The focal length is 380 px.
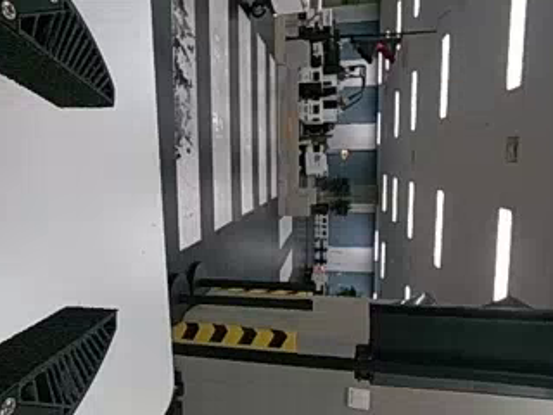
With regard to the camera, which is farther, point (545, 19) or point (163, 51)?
point (545, 19)

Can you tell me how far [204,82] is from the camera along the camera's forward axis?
291.1 cm

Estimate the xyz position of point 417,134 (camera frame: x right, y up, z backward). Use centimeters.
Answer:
(286.9, 151.0, -785.0)

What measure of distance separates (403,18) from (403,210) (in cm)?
461.3

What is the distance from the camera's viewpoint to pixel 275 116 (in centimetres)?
621.7

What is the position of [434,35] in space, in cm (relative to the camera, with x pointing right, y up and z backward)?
(270.8, 296.7, -657.7)

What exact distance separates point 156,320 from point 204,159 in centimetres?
244.1

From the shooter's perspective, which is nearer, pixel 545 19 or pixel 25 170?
pixel 25 170

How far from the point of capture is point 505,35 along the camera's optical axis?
390.5 centimetres

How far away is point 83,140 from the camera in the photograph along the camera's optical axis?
1.340 feet

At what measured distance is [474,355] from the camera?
1450 millimetres

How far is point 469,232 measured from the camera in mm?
4853

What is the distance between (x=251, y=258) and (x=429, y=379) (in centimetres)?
326.6

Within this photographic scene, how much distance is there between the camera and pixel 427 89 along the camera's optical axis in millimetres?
7013

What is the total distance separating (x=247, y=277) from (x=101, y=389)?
13.198 ft

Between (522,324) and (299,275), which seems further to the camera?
(299,275)

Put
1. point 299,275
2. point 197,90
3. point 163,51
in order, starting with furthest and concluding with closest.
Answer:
point 299,275 > point 197,90 > point 163,51

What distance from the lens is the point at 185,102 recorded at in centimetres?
255.4

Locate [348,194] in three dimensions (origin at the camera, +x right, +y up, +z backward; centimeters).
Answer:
(236.0, 43.5, -1268.6)

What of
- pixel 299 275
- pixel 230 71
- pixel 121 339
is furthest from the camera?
pixel 299 275

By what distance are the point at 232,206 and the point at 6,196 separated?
344.7 cm

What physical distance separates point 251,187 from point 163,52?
2470 mm

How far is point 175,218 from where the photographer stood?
2407 millimetres
